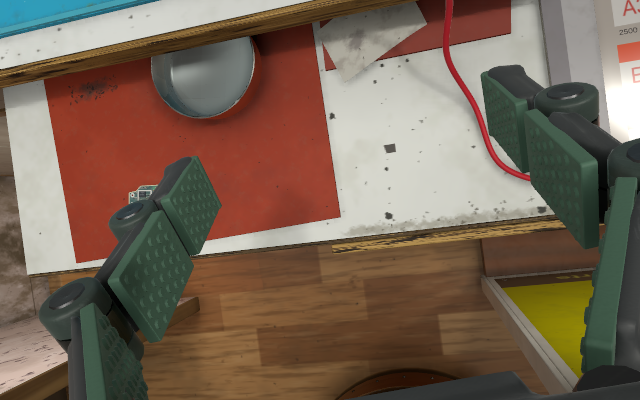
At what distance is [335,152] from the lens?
40.0 cm

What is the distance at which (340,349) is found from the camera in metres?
1.123

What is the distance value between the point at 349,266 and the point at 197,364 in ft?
1.540

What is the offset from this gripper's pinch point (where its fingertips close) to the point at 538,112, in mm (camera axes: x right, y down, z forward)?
(51, -8, -43)

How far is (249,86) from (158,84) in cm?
8.2

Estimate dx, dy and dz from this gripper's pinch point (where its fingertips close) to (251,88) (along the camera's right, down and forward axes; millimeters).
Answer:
(-64, -77, 221)

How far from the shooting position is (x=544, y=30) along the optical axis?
14.16 inches

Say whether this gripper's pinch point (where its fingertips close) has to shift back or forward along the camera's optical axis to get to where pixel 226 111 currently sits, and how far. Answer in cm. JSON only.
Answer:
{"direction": "forward", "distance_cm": 21.7}

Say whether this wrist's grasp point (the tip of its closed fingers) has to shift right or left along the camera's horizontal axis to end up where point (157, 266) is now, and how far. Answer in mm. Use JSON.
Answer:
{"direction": "left", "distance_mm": 55}

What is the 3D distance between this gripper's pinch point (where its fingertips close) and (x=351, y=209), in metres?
0.231

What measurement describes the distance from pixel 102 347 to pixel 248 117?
329mm

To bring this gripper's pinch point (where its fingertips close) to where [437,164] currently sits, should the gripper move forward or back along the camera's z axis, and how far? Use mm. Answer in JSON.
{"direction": "forward", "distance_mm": 214}

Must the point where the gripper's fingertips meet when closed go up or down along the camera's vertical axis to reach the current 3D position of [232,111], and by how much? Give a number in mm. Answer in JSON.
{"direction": "up", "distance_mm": 60}

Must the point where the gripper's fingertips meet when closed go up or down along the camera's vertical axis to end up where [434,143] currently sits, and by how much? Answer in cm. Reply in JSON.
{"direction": "up", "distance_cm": 3.1}

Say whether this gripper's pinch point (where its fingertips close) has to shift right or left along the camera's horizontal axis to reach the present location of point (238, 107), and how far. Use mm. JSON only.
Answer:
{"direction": "left", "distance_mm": 76}

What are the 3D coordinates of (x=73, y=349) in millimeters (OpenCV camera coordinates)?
(-53, 32, 101)

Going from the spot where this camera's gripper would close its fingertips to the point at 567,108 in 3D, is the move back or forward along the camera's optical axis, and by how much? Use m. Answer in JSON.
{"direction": "back", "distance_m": 0.045}

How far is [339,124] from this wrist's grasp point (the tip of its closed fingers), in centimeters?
23.5

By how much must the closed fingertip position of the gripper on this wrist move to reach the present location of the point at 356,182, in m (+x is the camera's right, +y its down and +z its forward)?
(0.023, 0.000, 0.228)

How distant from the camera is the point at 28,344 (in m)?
0.903
